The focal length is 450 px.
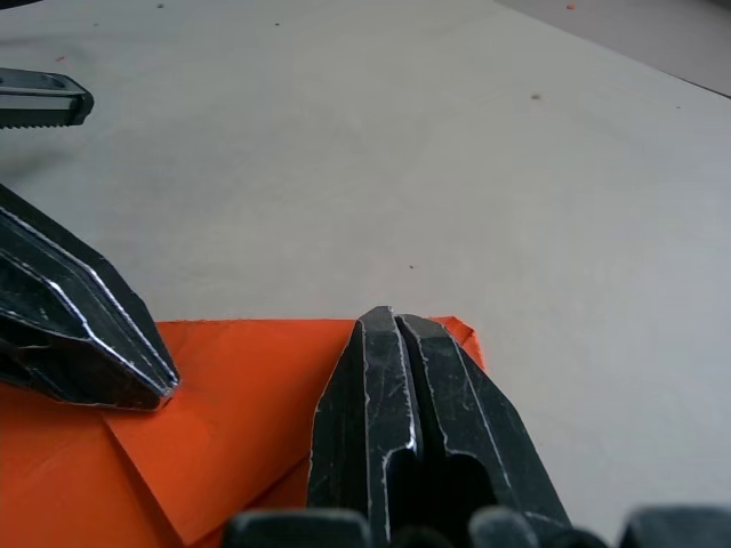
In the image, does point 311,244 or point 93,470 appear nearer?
point 93,470

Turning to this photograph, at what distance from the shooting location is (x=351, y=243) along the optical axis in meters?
0.136

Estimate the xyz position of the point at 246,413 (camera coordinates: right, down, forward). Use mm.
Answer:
(-26, 31, 96)

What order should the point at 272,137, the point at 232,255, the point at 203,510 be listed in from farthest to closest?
the point at 272,137, the point at 232,255, the point at 203,510

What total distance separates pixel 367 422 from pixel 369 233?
8.4 centimetres

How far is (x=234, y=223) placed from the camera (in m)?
0.142

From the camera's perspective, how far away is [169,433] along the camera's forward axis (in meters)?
0.093

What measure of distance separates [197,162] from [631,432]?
0.154 meters

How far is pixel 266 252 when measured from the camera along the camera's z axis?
0.133m

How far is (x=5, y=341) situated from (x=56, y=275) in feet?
0.055

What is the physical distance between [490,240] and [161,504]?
0.107 m

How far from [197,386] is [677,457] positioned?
0.104 meters

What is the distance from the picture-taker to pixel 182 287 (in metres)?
0.124

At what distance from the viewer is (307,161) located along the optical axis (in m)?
0.163

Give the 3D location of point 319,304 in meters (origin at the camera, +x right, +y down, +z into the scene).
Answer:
(-0.013, 0.009, 0.121)

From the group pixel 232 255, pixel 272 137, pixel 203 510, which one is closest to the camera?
pixel 203 510

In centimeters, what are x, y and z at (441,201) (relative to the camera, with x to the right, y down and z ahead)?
(2.5, -2.3, 14.9)

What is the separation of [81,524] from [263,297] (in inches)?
2.45

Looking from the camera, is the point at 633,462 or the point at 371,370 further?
the point at 633,462

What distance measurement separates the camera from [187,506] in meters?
0.083

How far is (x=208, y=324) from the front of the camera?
0.357 ft

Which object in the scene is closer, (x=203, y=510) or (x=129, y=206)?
(x=203, y=510)

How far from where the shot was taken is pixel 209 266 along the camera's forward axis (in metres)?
0.130
